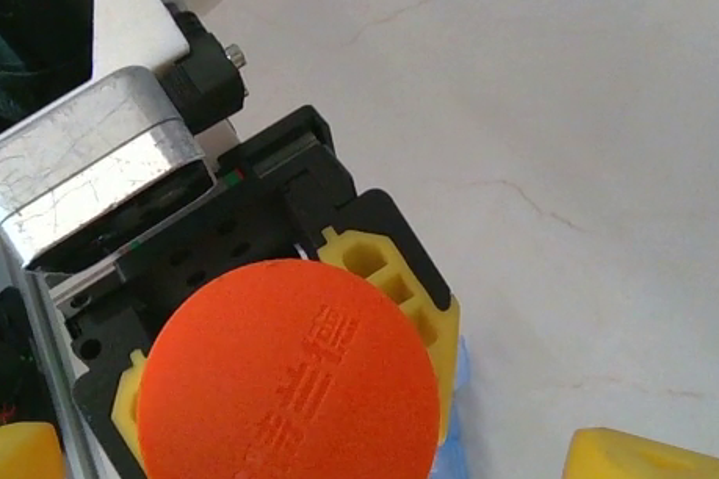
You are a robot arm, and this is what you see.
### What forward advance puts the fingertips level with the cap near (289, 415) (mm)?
~6 mm.

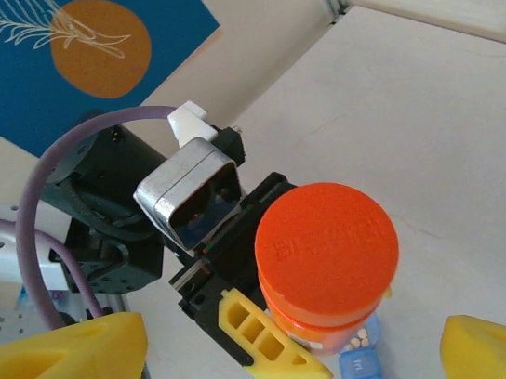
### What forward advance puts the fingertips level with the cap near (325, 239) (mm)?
~35 mm.

